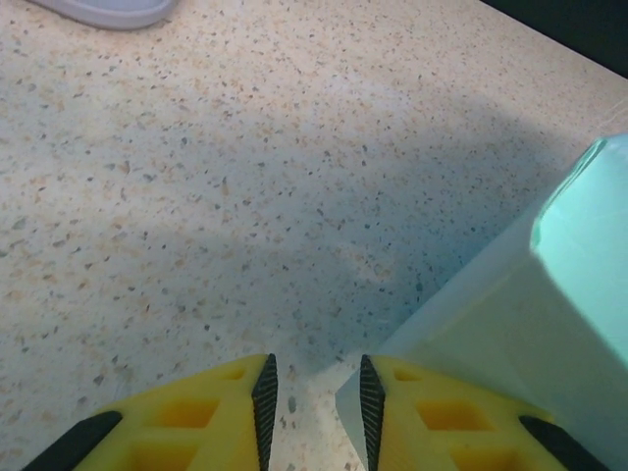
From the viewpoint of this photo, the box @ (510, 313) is 2.6 in away.
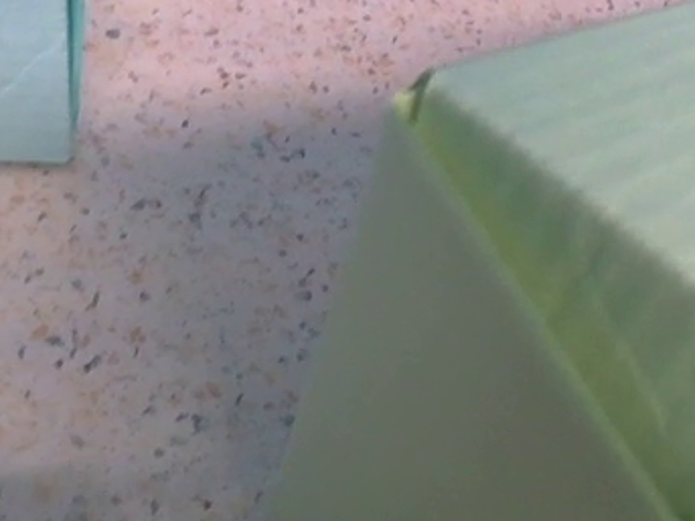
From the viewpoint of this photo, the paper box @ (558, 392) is 2.2 in away.
